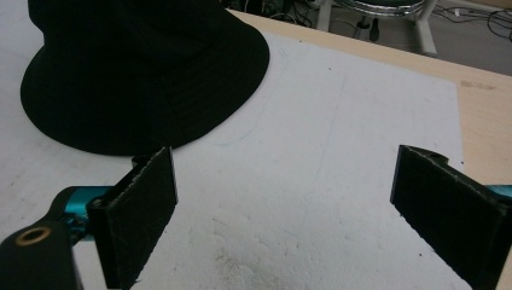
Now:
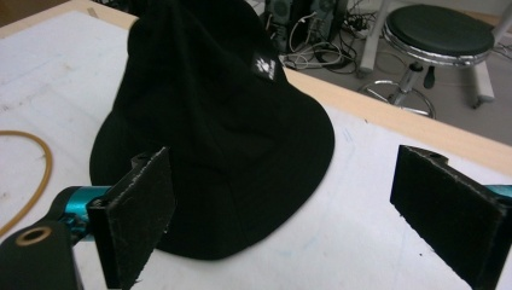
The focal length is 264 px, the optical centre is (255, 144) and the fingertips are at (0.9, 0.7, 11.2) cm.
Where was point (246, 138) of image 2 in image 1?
[175, 38]
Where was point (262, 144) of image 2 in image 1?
[192, 45]
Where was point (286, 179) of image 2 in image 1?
[221, 82]
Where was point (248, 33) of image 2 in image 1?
out of view
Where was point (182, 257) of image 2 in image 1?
[112, 156]
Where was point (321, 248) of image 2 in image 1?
[258, 137]
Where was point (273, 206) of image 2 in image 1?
[209, 105]
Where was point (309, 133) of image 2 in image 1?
[242, 45]
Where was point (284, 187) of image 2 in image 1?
[219, 89]
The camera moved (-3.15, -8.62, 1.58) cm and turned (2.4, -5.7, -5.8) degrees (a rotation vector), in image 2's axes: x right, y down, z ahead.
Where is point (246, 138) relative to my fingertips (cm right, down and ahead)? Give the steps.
Match in image 1: (175, 38)
Lens distortion: small
With the camera's turn undone = (175, 38) rotated by (-2.4, 5.7, 5.8) degrees = (214, 47)
Disparity in y = 47 − 138 = -91 px
Pixels from centre = 47 − 144 = -97 px
Depth = (focal length × move down − pixels from centre × move ahead) / disparity = (264 × (-8.62) − (-97) × 1.58) / (-91) = (-2275.68 − (-153.26)) / (-91) = -2122.42 / (-91) = 23.3 cm
Right of the camera = (x − centre x) × depth / focal length = (246 − 255) × 23.3 / 264 = -0.8 cm
Down from the camera = (y − centre y) × depth / focal length = (138 − 144) × 23.3 / 264 = -0.5 cm
From the fingertips = (right, down, depth) − fingertips = (-0.8, -0.5, 23.3) − (0.9, 0.7, 11.2) = (-1.7, -1.2, 12.1) cm
If I closed now, would that point be between the fingertips? no
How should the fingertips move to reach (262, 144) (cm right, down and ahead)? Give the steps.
Match in image 1: (192, 45)
Lens distortion: small
With the camera's turn undone = (192, 45) rotated by (-2.4, 5.7, 5.8) degrees = (229, 55)
Disparity in y = 55 − 144 = -89 px
Pixels from centre = 55 − 144 = -89 px
Depth = (focal length × move down − pixels from centre × move ahead) / disparity = (264 × (-8.62) − (-89) × 1.58) / (-89) = (-2275.68 − (-140.62)) / (-89) = -2135.06 / (-89) = 24.0 cm
Right of the camera = (x − centre x) × depth / focal length = (262 − 255) × 24.0 / 264 = 0.6 cm
Down from the camera = (y − centre y) × depth / focal length = (144 − 144) × 24.0 / 264 = 0.0 cm
From the fingertips = (right, down, depth) − fingertips = (0.6, 0.0, 24.0) − (0.9, 0.7, 11.2) = (-0.3, -0.7, 12.8) cm
If I closed now, would that point be between the fingertips? no
